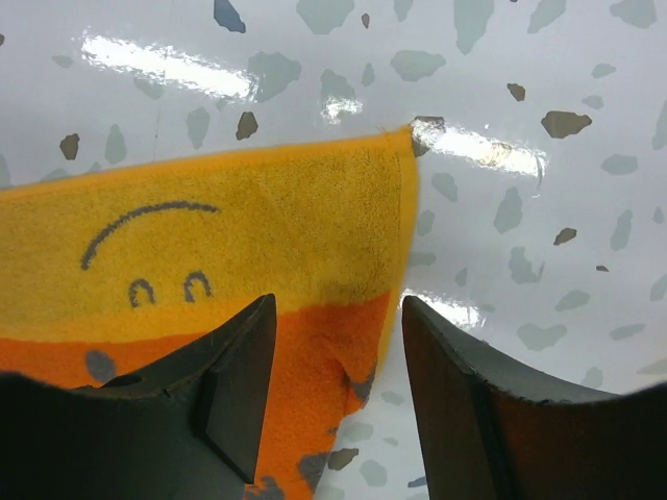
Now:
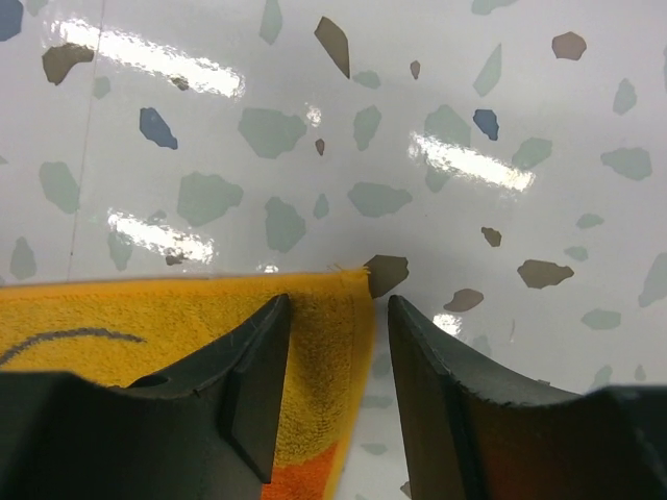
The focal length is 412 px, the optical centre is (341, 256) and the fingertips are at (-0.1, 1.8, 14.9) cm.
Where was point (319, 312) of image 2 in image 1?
[370, 167]
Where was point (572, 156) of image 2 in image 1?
[584, 10]
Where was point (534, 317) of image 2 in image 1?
[558, 166]
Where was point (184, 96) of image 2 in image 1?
out of view
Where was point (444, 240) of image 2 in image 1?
[475, 98]
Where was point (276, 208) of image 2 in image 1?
[330, 79]
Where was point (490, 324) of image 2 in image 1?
[519, 175]
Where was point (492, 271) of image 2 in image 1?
[518, 124]
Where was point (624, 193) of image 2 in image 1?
[633, 41]
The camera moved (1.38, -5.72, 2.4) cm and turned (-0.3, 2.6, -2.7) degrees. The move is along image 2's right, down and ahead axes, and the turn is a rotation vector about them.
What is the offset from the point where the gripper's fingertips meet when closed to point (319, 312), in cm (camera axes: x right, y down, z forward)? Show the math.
In image 1: (370, 167)
Lens distortion: small
Corrected for the turn = (370, 167) rotated by (0.3, -2.6, 2.7) degrees = (355, 166)
Shift in y = 166 - 312 = -146 px
Pixels from centre = 166 - 256 = -90 px
Depth = (focal length × move down - pixels from centre × move ahead) / shift = (412 × (-5.72) - (-90) × 2.4) / (-146) = (-2356.64 - (-216)) / (-146) = -2140.64 / (-146) = 14.7 cm
Right of the camera = (x - centre x) × depth / focal length = (319 - 341) × 14.7 / 412 = -0.8 cm
Down from the camera = (y - centre y) × depth / focal length = (312 - 256) × 14.7 / 412 = 2.0 cm
From the fingertips = (right, down, depth) - fingertips = (-0.8, 2.0, 14.7) - (-0.1, 1.8, 14.9) = (-0.7, 0.2, -0.2) cm
Would the fingertips close on that exact spot? yes
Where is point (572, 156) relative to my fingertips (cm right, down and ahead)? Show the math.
In image 1: (584, 10)
Lens distortion: small
Corrected for the turn = (584, 10) rotated by (0.3, -2.6, 2.7) degrees = (571, 24)
Shift in y = 24 - 156 = -132 px
Pixels from centre = 24 - 256 = -232 px
Depth = (focal length × move down - pixels from centre × move ahead) / shift = (412 × (-5.72) - (-232) × 2.4) / (-132) = (-2356.64 - (-556.8)) / (-132) = -1799.84 / (-132) = 13.6 cm
Right of the camera = (x - centre x) × depth / focal length = (572 - 341) × 13.6 / 412 = 7.6 cm
Down from the camera = (y - centre y) × depth / focal length = (156 - 256) × 13.6 / 412 = -3.3 cm
From the fingertips = (right, down, depth) - fingertips = (7.6, -3.3, 13.6) - (-0.1, 1.8, 14.9) = (7.7, -5.1, -1.3) cm
Would the fingertips close on that exact spot? no
